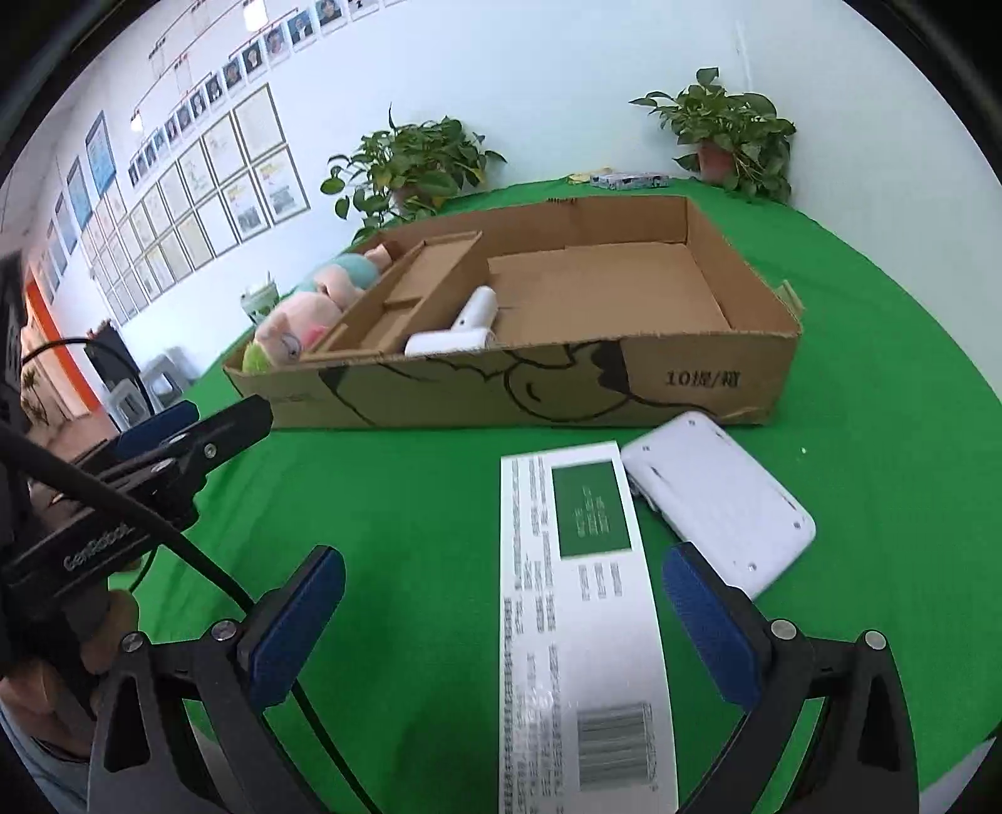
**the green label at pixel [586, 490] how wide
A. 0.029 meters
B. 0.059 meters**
A. 0.029 meters

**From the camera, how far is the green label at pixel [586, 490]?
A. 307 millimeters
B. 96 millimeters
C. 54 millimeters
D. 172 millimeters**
D. 172 millimeters

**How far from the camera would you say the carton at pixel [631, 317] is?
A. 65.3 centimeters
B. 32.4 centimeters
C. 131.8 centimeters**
B. 32.4 centimeters

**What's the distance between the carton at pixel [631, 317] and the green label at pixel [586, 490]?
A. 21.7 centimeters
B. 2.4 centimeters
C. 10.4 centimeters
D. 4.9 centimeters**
A. 21.7 centimeters

